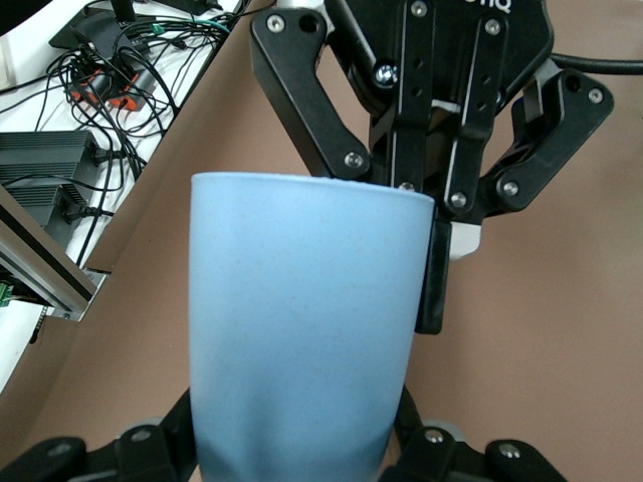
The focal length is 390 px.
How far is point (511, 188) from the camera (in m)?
0.14
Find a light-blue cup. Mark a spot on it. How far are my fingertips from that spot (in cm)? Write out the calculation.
Where the fingertips would meet: at (300, 392), depth ≈ 16.4 cm
Light-blue cup: at (306, 265), depth ≈ 9.9 cm
Ahead = object depth − fingertip depth = 9.9 − 16.4 = -6.5 cm
Right of the fingertips ≈ 0.6 cm
Down from the fingertips ≈ -5.7 cm
Total distance = √(ahead² + right² + down²) = √((-6.5)² + 0.6² + (-5.7)²) = 8.7 cm
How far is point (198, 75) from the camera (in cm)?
82.2
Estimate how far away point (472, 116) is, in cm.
12.8
